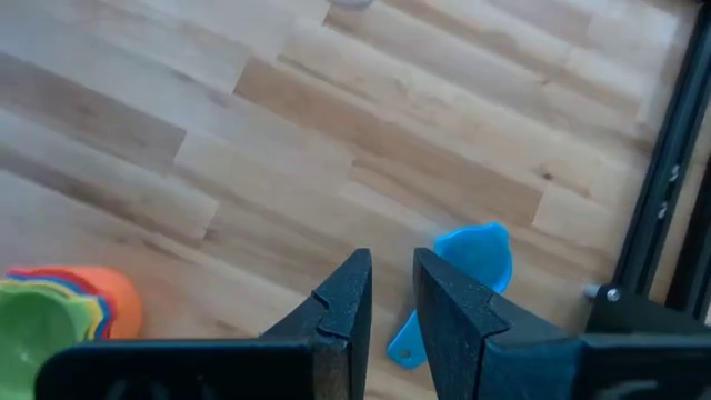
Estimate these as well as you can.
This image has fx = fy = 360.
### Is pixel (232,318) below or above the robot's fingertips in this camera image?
below

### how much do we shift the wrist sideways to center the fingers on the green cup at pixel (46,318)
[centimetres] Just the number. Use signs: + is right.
-21.2

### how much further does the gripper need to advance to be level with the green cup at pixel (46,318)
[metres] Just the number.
0.091

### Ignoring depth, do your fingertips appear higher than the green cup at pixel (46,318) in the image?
yes

